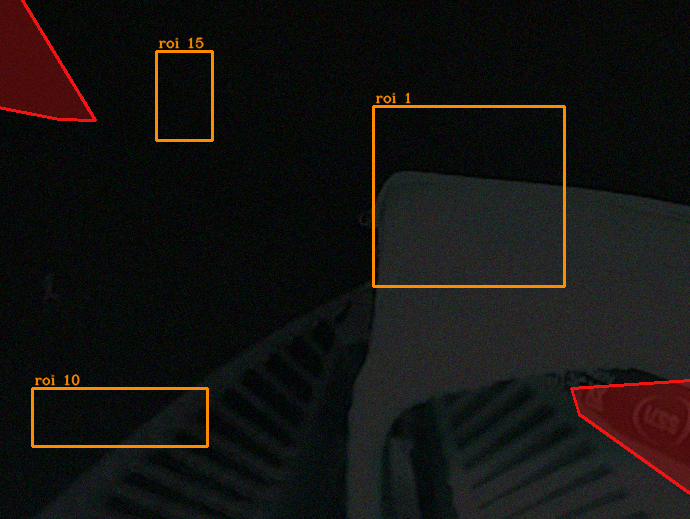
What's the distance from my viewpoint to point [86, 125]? 26.9 centimetres
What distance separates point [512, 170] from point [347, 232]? 5.1 centimetres
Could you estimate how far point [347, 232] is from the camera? 26.4 centimetres
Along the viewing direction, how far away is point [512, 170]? 26.4 centimetres
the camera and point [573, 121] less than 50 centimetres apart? Yes
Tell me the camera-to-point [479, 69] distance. 26.7 centimetres
